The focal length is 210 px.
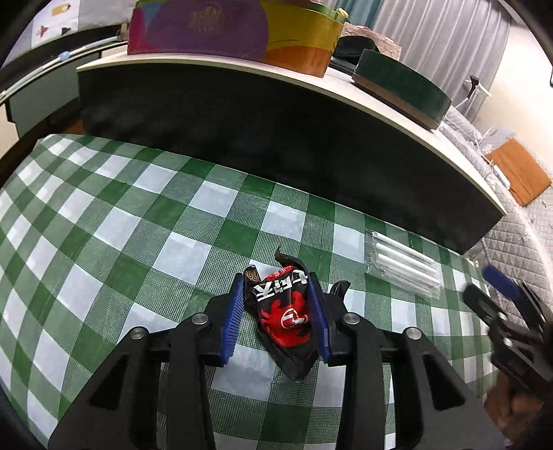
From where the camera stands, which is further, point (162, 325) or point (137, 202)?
point (137, 202)

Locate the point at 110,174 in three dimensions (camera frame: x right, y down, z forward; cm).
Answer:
(-15.9, -4.9, 15.3)

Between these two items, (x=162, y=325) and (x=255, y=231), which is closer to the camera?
(x=162, y=325)

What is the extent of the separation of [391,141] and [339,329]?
151mm

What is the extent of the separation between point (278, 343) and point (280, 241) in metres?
0.07

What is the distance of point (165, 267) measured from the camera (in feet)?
0.40

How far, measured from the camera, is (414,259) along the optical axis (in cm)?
18.6

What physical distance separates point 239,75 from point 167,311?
171mm

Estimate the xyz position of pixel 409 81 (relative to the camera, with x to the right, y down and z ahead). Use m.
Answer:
(0.150, -0.162, 0.164)

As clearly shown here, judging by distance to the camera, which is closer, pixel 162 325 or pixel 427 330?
pixel 162 325

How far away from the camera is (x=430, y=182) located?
6.46 inches

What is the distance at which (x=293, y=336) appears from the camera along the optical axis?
107 mm

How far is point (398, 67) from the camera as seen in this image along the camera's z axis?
0.524ft

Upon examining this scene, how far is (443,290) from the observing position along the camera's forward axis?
172 millimetres

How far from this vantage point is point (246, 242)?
151 mm

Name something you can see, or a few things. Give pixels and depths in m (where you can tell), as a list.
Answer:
- green round tin [401,90]: 0.175 m
- green checked tablecloth [138,221]: 0.135 m
- colourful round box [235,31]
- raised white-topped shelf [311,80]: 0.145 m

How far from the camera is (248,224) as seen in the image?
0.528ft

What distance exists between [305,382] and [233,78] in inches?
8.48
